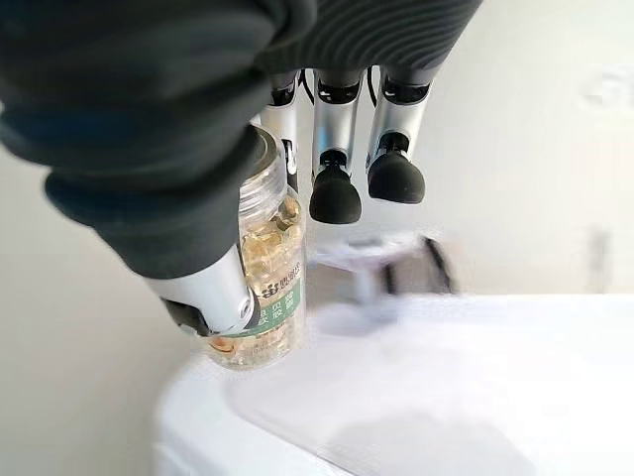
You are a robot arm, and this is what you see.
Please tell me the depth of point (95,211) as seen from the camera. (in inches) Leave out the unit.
1.8
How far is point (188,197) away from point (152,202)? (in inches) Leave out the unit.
0.2
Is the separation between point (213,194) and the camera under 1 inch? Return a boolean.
False
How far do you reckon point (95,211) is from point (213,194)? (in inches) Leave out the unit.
0.7
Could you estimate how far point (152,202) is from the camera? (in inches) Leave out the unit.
1.9
